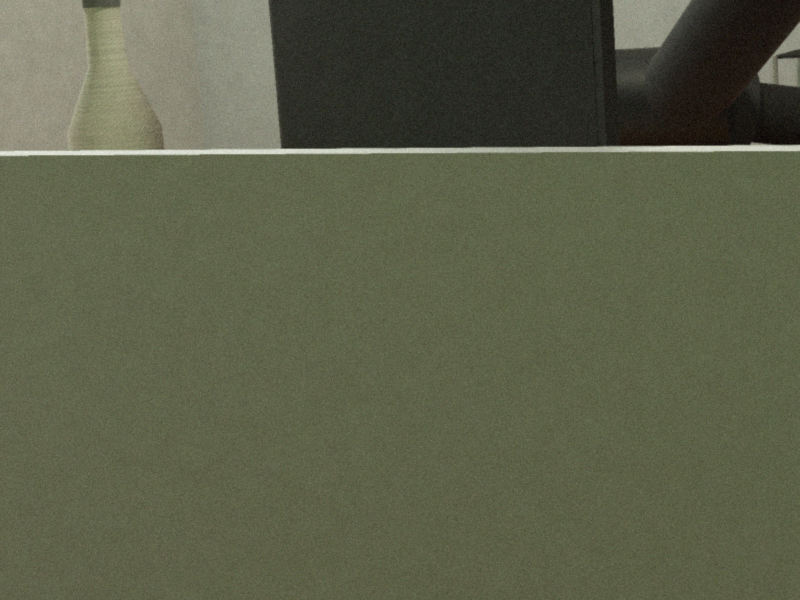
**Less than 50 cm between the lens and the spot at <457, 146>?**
No.

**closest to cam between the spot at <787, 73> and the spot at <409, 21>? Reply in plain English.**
Comparing the spot at <787, 73> with the spot at <409, 21>, the nearer to the camera is the spot at <409, 21>.

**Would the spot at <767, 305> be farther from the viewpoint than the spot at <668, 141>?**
No.

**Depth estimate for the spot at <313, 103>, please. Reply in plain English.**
The z-distance from the camera to the spot at <313, 103> is 134.7 cm.

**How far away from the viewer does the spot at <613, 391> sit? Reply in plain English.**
From the look of it, the spot at <613, 391> is 79.4 cm from the camera.

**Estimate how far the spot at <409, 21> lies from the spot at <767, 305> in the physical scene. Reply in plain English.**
The real-world distance between the spot at <767, 305> and the spot at <409, 21> is approximately 45.3 cm.

